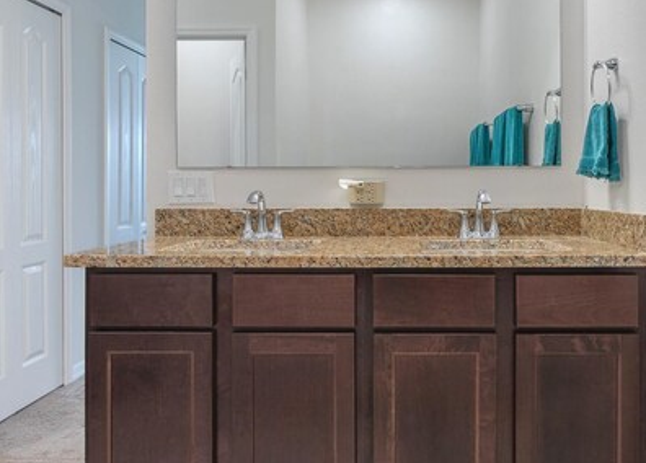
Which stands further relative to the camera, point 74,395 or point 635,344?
point 74,395

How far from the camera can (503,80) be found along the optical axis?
7.53ft

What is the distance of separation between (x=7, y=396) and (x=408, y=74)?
2245 mm

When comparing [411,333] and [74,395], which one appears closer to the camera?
[411,333]

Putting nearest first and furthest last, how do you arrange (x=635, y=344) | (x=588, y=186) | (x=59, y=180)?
1. (x=635, y=344)
2. (x=588, y=186)
3. (x=59, y=180)

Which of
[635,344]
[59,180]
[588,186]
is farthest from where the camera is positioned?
[59,180]

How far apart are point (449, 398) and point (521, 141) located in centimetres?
97

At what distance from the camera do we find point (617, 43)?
196cm

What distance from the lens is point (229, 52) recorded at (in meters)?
2.33

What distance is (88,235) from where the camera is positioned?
3806 millimetres

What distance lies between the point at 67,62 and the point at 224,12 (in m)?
1.50

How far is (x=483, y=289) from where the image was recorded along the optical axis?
1.76m

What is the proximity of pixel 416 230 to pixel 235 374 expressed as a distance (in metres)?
0.82

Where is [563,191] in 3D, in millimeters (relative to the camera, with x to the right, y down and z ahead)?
(821, -136, 2320)

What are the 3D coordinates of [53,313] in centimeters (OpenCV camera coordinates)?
(-133, 40, 354)

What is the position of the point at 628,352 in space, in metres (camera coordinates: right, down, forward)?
(0.78, 0.31, 1.75)

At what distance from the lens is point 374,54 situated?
2.35 metres

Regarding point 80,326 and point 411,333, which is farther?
point 80,326

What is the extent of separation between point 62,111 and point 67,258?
75.0 inches

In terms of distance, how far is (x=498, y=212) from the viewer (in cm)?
231

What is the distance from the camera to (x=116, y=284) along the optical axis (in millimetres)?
1828

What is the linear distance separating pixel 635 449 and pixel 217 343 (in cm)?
110

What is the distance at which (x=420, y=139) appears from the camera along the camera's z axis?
2348 mm
